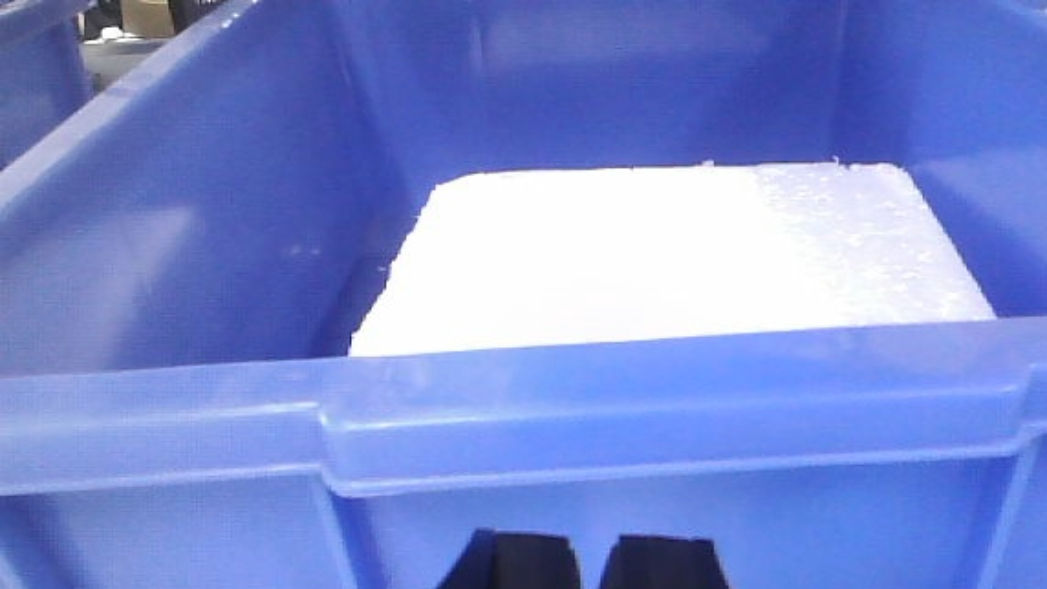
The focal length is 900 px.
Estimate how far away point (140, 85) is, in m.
0.32
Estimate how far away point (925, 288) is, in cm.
36.0
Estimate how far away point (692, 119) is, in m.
0.59
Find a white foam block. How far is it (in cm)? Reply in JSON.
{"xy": [669, 247], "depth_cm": 40.2}
